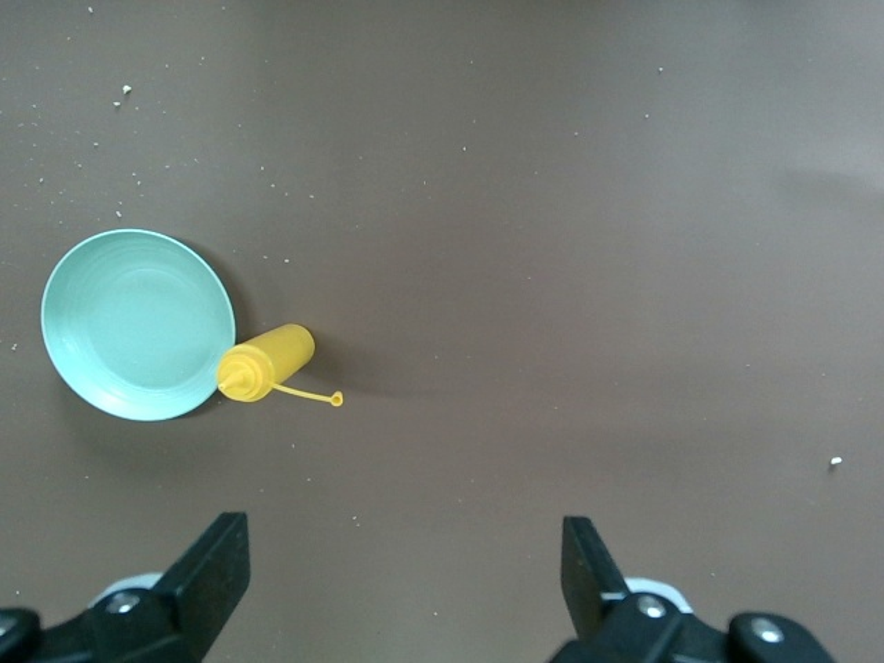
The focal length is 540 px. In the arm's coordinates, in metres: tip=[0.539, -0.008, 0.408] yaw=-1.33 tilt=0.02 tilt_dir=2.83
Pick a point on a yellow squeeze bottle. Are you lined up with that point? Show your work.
Yellow squeeze bottle: at (253, 369)
Going straight down, the gripper lands at: (435, 340)
Offset right in the picture ≈ -0.140 m
Offset up in the picture ≈ -0.001 m
Picture right, in the arm's axes = (cos(yaw), sin(yaw)) = (cos(-1.33), sin(-1.33)) = (0.238, -0.971)
Picture up, in the arm's axes = (-sin(yaw), cos(yaw)) = (0.971, 0.238)
Move = offset right · picture right + offset up · picture up = -0.140 · (0.238, -0.971) + (-0.001) · (0.971, 0.238) = (-0.034, 0.136) m
Goal = tip + move = (0.539, -0.008) + (-0.034, 0.136) = (0.505, 0.128) m
Length of the move = √((-0.034)² + 0.136²) = 0.140 m
Lined up (within 0.02 m)? 0.140 ≥ 0.02, so no
